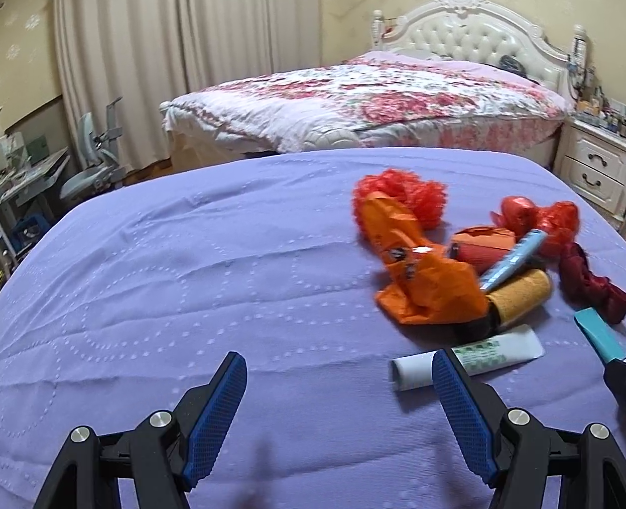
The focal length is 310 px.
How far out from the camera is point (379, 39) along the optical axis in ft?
7.634

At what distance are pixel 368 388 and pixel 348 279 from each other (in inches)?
3.14

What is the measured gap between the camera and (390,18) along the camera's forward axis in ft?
7.044

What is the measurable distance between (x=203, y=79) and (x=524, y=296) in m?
2.805

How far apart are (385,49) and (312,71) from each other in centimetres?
119.3

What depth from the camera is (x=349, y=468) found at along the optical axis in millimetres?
107

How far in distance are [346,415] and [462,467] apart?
0.197 feet

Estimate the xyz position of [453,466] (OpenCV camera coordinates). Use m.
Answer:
(0.059, 0.091, 0.099)

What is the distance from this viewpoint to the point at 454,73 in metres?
1.433

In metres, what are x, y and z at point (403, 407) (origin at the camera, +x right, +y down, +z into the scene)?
(0.041, 0.071, 0.126)

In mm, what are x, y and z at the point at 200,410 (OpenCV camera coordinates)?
(-34, 45, 78)

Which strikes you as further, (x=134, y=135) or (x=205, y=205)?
(x=134, y=135)

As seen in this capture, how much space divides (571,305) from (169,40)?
9.363 ft

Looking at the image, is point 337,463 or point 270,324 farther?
point 270,324

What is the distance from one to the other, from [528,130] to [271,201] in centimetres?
121.0

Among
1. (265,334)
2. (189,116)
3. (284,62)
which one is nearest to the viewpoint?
(265,334)

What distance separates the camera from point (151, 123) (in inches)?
86.43

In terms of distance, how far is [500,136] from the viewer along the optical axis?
84.0 cm

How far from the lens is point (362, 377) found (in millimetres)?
143

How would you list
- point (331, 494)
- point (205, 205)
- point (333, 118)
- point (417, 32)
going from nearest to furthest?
1. point (331, 494)
2. point (205, 205)
3. point (333, 118)
4. point (417, 32)

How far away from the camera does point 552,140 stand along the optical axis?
3.892ft

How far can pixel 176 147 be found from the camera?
175.5 centimetres

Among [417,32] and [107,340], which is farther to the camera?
[417,32]
